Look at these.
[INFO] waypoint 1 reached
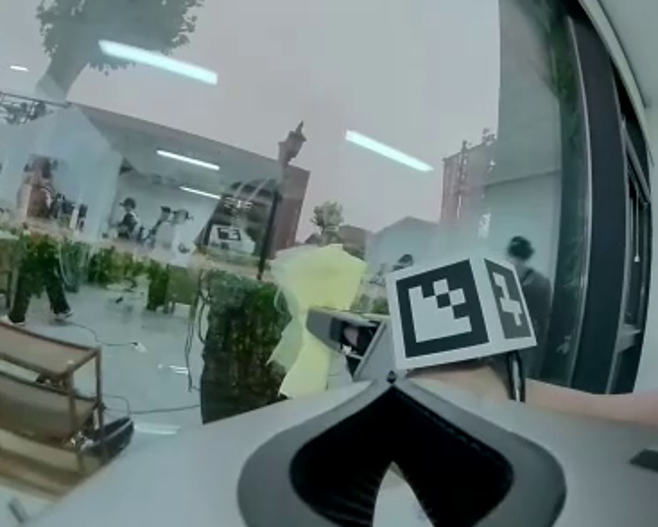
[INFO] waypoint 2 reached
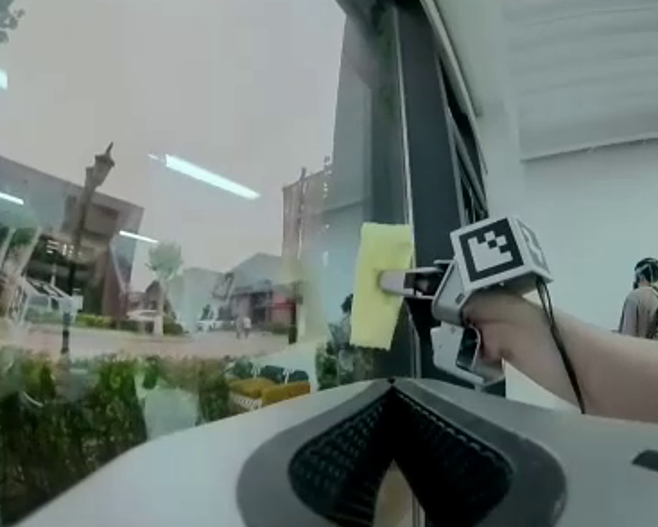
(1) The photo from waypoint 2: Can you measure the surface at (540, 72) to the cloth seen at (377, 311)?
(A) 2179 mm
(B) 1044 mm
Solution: (A)
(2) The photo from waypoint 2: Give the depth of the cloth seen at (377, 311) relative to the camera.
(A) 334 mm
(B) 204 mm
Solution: (A)
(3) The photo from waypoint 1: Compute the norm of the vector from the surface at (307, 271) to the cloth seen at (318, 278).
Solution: 13 mm.
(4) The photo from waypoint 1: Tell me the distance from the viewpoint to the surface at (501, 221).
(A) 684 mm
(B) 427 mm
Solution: (A)
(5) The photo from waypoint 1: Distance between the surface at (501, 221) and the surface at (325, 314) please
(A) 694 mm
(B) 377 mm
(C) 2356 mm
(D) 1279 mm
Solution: (A)
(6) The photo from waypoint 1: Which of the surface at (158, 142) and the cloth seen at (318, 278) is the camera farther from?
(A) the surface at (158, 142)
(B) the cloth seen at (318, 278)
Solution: (A)
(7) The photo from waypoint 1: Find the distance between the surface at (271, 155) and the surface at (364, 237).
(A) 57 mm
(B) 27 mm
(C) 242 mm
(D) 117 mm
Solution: (C)
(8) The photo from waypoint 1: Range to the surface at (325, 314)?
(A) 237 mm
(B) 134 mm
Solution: (A)
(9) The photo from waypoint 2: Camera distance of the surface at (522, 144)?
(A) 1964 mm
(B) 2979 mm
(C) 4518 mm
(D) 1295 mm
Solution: (A)
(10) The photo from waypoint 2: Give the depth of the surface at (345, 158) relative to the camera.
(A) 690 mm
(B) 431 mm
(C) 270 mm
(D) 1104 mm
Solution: (A)
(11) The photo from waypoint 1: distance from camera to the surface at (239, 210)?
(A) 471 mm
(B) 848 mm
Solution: (A)
